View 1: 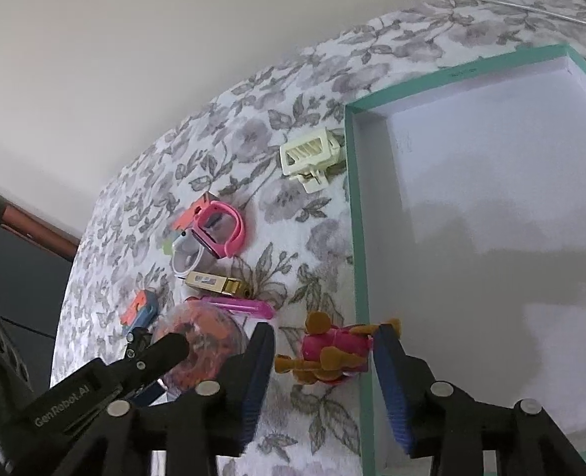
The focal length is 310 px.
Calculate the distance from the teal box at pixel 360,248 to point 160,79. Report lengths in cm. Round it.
Roughly 57 cm.
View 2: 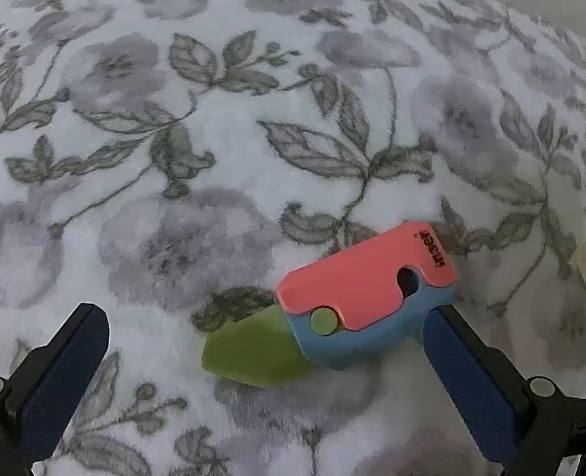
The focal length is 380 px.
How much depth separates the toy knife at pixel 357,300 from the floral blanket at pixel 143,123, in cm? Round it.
Close to 4 cm.
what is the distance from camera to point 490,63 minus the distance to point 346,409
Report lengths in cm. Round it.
Approximately 9 cm.
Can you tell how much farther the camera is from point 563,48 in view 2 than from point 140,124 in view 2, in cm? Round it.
Depth difference is 9 cm.
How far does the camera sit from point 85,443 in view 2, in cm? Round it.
Around 12 cm.
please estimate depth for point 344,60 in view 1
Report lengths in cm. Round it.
It's 36 cm away.
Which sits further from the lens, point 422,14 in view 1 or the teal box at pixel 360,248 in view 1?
Point 422,14 in view 1.
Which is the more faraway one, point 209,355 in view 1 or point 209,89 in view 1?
Point 209,89 in view 1, by depth.
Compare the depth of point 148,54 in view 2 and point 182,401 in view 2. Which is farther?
Point 148,54 in view 2 is further.
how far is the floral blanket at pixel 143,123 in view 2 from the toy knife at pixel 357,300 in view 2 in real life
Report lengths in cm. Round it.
roughly 14 cm
